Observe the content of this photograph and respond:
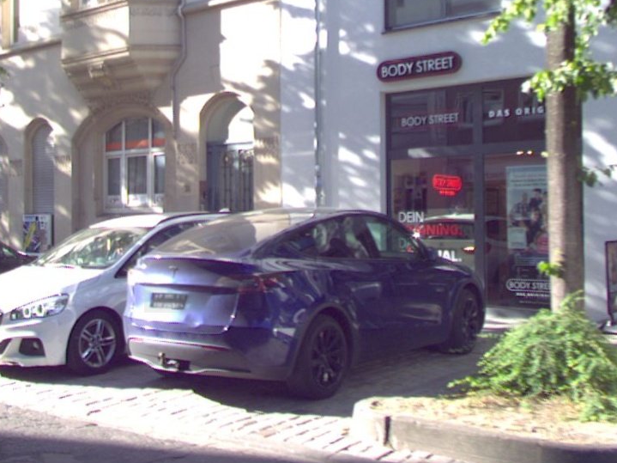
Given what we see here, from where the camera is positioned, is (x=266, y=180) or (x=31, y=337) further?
(x=266, y=180)

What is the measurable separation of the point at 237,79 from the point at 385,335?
8214 mm

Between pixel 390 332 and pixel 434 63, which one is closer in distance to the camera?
pixel 390 332

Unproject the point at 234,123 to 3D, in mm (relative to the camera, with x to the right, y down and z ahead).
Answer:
(-1378, -1936, 15633)

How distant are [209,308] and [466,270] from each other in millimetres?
3819

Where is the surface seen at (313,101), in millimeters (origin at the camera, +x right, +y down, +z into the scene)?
(64, -2115, 14411)

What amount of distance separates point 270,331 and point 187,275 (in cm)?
85

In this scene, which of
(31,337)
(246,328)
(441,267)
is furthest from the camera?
(441,267)

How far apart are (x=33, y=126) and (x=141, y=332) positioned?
42.0 feet

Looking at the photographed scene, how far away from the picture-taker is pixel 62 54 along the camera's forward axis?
1816 centimetres

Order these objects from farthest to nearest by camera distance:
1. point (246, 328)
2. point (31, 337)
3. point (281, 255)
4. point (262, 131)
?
point (262, 131), point (31, 337), point (281, 255), point (246, 328)

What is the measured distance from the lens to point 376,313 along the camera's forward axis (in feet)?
26.4

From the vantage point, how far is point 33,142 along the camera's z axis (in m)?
19.0

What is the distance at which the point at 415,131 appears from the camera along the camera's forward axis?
13.6 m

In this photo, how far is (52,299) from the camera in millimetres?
8123

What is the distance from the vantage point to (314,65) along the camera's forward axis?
1442cm

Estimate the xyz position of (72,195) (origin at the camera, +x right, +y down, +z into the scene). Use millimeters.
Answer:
(-5104, -747, 18054)

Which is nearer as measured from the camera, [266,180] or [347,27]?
[347,27]

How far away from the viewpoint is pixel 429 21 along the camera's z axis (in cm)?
1329

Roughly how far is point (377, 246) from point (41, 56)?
12691 millimetres

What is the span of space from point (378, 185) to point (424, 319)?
5.10 meters

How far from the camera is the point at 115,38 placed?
16.1 metres

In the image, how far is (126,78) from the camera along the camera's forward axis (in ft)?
53.7
